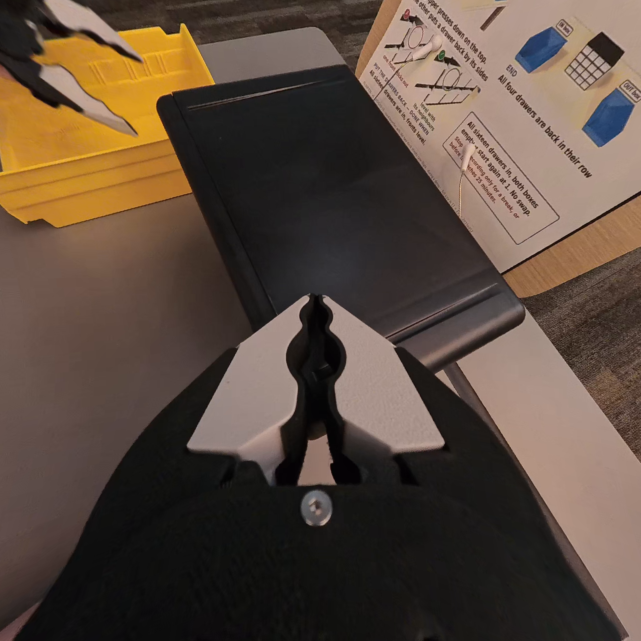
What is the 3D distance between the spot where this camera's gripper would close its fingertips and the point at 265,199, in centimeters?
7.7

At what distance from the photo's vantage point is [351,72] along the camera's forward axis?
22.8cm

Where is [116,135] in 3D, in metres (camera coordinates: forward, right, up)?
(0.446, -0.339, 0.308)

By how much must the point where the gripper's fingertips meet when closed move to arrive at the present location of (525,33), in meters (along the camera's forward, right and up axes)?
(0.052, 0.158, 0.205)

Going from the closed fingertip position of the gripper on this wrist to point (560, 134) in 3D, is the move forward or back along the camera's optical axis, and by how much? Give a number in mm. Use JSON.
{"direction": "forward", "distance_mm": 51}

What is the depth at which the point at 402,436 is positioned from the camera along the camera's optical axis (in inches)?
2.63

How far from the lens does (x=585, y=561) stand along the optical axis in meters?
0.32

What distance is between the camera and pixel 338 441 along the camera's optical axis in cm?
7.7

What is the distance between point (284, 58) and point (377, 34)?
356 millimetres

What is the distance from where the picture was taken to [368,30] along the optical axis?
1877 millimetres

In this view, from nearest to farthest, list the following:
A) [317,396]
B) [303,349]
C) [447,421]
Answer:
1. [447,421]
2. [303,349]
3. [317,396]

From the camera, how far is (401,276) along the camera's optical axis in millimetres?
168

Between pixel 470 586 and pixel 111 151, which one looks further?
pixel 111 151

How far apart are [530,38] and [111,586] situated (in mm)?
357

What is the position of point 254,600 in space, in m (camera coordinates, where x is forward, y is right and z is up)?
(0.040, -0.010, -0.041)

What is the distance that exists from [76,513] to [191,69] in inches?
25.00

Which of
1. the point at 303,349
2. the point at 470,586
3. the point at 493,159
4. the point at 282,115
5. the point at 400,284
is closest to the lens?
the point at 470,586

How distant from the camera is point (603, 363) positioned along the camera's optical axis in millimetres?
1211

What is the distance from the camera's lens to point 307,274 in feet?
0.53

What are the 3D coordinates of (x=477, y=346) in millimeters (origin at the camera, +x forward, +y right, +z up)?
(164, 96, -16)

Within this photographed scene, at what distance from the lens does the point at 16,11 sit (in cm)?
26.1

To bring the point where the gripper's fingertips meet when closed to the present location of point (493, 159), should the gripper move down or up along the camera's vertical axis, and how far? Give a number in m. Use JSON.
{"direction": "up", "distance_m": 0.132}

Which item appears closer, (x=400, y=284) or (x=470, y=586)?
(x=470, y=586)

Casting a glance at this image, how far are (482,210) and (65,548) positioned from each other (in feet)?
1.75

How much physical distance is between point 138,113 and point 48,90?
0.648 feet

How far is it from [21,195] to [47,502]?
1.146ft
